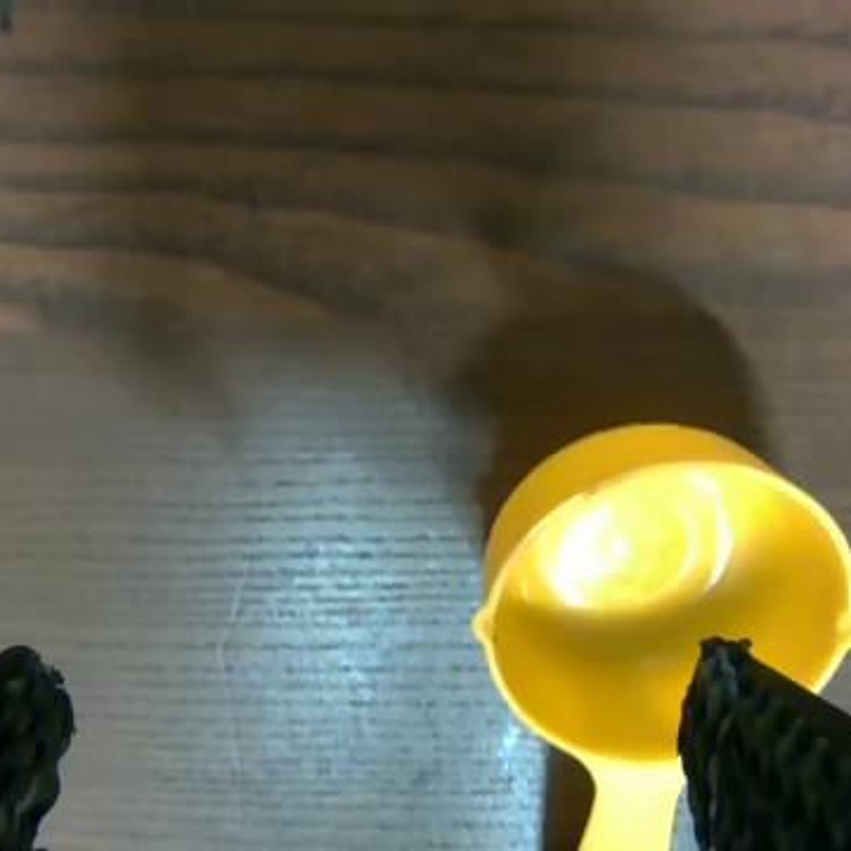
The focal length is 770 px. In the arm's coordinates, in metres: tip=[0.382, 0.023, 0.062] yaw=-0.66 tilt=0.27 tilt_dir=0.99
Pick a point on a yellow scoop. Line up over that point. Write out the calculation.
Yellow scoop: pixel (663, 547)
Where the gripper would land: (385, 525)
Offset right in the image ≈ 0.057 m
Offset up in the image ≈ -0.002 m
Image right, in the arm's axes = (cos(yaw), sin(yaw)) = (cos(-0.66), sin(-0.66)) = (0.790, -0.613)
Image up, in the arm's axes = (-sin(yaw), cos(yaw)) = (0.613, 0.790)
Move = offset right × image right + offset up × image up = 0.057 × (0.790, -0.613) + (-0.002) × (0.613, 0.790) = (0.044, -0.037) m
New position = tip + move = (0.382, 0.023) + (0.044, -0.037) = (0.426, -0.014) m
Distance to move = √(0.044² + (-0.037)²) = 0.057 m
Lined up before the move (within 0.02 m)? 0.057 ≥ 0.02, so no
